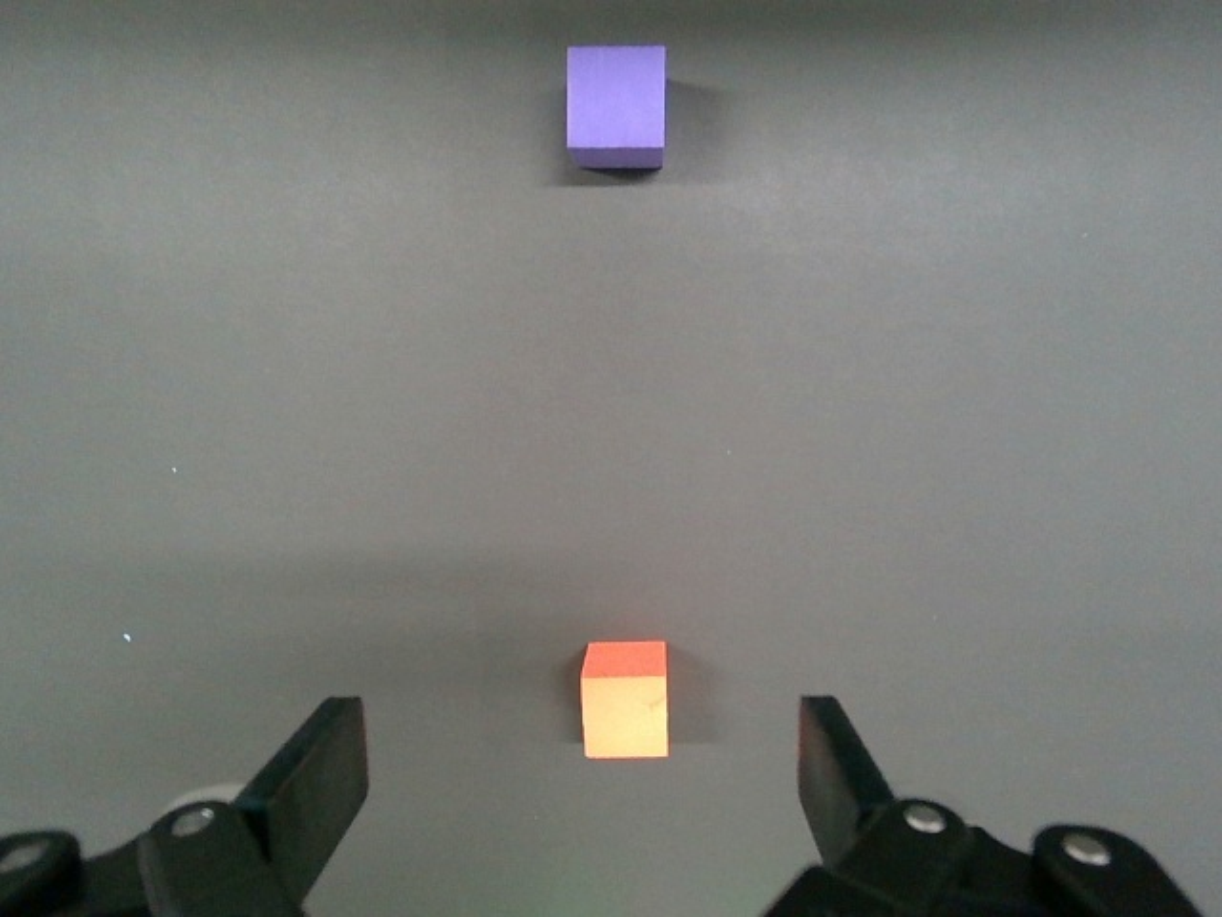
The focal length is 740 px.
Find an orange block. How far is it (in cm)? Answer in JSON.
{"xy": [621, 673], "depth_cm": 53.2}
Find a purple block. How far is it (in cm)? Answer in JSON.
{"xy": [617, 85], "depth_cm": 45.3}
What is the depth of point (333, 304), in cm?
54.4
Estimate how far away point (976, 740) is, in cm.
57.5
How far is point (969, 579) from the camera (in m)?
0.553
